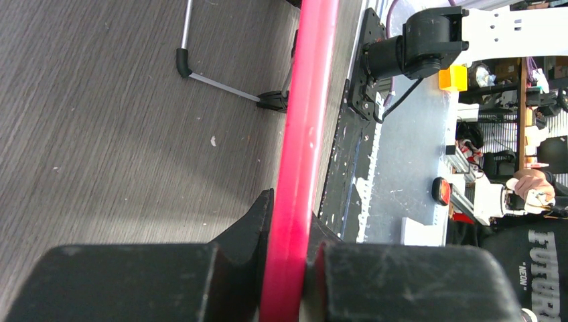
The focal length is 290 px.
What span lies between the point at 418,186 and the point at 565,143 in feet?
8.59

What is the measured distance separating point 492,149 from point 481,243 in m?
3.15

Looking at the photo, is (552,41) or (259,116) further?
(552,41)

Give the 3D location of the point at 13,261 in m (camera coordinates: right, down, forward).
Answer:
(-0.176, 0.064, 0.187)

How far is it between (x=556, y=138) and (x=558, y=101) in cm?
90.6

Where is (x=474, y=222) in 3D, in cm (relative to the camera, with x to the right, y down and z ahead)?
(69.2, 21.5, 104.0)

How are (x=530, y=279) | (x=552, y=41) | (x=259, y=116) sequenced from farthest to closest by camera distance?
(x=530, y=279), (x=552, y=41), (x=259, y=116)

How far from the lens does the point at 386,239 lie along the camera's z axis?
558 mm

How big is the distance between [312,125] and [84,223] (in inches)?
8.72

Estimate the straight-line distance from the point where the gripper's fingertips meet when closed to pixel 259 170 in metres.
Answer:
0.19

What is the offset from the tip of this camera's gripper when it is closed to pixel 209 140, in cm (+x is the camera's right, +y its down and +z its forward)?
(-7.2, -4.0, 14.0)

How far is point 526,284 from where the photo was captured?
86.6 centimetres

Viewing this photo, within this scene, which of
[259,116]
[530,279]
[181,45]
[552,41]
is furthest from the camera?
[530,279]

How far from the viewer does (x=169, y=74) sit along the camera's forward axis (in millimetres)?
261

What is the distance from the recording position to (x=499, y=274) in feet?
0.11

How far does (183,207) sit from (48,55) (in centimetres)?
15.3

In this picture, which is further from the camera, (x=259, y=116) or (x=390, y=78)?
(x=390, y=78)

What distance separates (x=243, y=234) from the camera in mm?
88

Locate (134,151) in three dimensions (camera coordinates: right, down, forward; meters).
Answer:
(-0.124, -0.010, 0.240)

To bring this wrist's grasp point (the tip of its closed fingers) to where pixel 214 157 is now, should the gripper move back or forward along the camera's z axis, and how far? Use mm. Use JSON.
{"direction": "forward", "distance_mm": 144}

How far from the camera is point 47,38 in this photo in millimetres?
200

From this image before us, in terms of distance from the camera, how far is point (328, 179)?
1.417 feet

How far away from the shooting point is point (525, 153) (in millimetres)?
2446

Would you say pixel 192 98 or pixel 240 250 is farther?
pixel 192 98

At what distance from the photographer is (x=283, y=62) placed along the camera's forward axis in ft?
1.20

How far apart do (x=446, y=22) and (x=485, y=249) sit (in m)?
0.93

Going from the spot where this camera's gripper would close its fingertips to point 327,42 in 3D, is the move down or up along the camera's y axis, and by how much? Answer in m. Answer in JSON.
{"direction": "up", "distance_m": 0.046}
